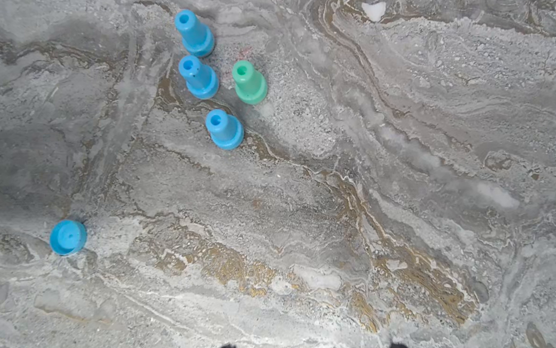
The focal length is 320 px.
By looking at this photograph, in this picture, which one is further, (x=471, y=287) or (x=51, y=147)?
(x=51, y=147)

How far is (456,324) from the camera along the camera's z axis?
8.73 inches

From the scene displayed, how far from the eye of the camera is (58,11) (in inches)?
12.95

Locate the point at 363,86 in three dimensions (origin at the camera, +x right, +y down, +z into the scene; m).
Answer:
(0.074, -0.070, 0.266)

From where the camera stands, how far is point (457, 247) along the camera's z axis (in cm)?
23.1

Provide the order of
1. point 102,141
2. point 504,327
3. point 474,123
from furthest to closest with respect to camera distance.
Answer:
1. point 102,141
2. point 474,123
3. point 504,327

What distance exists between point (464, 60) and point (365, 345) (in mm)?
232

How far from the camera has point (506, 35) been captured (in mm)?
252

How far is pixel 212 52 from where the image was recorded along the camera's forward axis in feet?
0.967

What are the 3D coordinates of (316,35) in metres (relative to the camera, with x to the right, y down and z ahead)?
(0.035, -0.114, 0.281)

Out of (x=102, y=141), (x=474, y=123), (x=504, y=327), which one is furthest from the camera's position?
(x=102, y=141)

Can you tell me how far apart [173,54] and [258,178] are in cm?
13.2

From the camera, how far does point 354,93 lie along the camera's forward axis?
0.266 metres

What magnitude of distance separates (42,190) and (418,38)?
34.7 centimetres

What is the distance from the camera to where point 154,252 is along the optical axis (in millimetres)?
272

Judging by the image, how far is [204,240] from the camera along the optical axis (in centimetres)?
26.7

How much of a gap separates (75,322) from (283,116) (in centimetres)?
23.0

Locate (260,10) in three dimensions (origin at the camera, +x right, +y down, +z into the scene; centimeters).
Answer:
(-1.4, -13.7, 29.4)

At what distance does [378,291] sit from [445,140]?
12.6 cm

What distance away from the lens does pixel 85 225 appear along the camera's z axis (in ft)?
0.939

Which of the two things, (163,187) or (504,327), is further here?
(163,187)

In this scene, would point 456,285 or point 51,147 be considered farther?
point 51,147

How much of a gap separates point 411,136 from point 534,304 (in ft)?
0.495
